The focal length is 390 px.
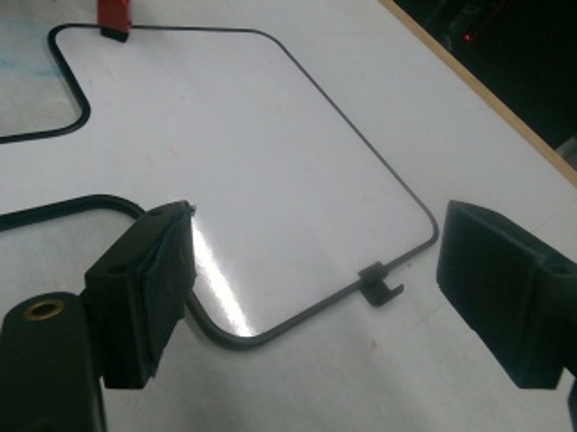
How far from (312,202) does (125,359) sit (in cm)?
14.8

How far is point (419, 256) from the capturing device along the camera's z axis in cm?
22.1

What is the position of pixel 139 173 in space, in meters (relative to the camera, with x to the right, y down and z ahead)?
(-0.066, -0.019, 0.174)

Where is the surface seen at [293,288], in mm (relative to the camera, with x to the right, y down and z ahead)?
(2, 32, 170)

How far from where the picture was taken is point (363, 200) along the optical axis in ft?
0.74

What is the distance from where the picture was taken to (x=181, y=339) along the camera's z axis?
0.14 m

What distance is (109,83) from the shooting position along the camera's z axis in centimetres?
20.0

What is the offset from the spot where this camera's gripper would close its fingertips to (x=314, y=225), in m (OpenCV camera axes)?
(0.005, -0.002, 0.085)

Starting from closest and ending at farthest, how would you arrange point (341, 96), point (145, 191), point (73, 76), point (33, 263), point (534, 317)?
point (534, 317) < point (33, 263) < point (145, 191) < point (73, 76) < point (341, 96)

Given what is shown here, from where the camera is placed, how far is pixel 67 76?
19.2cm

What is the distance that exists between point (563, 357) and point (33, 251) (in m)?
0.16

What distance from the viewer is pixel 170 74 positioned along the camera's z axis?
0.736 feet

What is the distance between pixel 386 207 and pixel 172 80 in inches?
5.65

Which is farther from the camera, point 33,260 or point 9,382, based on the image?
point 33,260

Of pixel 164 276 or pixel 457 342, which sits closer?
pixel 164 276

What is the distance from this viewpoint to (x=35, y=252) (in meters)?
0.14

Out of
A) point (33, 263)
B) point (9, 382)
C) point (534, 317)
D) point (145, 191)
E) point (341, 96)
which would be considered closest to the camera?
point (9, 382)

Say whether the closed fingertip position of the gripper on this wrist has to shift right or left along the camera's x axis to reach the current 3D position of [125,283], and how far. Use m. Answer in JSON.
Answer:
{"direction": "left", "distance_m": 0.035}

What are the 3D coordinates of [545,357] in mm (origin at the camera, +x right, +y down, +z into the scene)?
(48, 26, 73)

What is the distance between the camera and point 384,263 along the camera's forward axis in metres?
0.20

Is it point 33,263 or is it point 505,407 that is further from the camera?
point 505,407

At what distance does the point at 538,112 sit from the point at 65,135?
172.7cm

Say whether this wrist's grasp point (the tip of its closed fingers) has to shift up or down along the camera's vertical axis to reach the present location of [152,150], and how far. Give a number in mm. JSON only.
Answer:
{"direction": "up", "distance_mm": 38}

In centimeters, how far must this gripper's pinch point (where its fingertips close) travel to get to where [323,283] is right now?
7.0

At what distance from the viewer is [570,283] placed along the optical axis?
0.07m

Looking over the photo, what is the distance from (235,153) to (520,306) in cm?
15.9

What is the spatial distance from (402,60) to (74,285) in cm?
35.9
